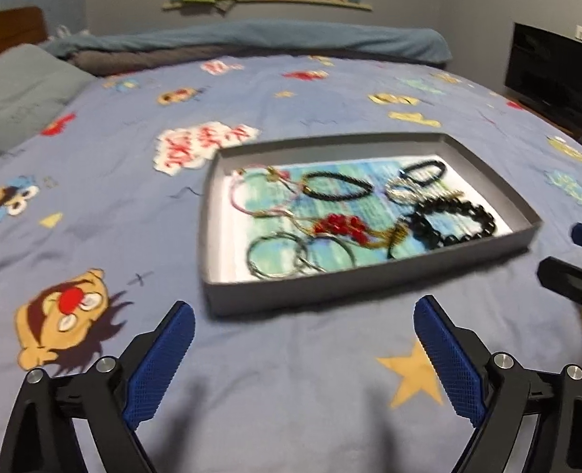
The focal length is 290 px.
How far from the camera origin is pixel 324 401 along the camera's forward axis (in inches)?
5.64

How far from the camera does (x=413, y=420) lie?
132 millimetres

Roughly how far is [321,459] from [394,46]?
134.4cm

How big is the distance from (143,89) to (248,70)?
313 millimetres

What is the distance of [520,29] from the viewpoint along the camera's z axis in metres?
0.941

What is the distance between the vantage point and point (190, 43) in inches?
34.61

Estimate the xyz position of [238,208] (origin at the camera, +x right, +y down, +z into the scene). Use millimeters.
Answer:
(-50, -26, 274)

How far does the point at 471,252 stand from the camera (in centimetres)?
19.0

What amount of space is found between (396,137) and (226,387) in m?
0.323

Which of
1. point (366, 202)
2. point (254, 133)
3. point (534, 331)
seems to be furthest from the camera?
point (254, 133)

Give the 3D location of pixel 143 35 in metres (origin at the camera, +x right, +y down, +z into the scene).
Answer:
(-0.612, -0.800, 0.857)

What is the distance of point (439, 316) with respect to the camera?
92 mm

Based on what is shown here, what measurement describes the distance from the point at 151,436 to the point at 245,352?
79mm

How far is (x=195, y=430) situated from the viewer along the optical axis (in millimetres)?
125

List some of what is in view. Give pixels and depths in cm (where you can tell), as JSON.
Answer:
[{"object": "dark screen", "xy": [559, 71]}, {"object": "large black bead bracelet", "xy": [451, 221]}, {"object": "gold chain", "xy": [344, 228]}, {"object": "shallow grey tray", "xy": [366, 284], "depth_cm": 18.7}, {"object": "pink cord bracelet", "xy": [254, 195]}, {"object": "folded blanket", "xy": [257, 38], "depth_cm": 93.9}]

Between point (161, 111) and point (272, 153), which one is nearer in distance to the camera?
point (272, 153)

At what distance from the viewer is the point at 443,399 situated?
0.140m

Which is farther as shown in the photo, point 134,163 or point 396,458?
point 134,163
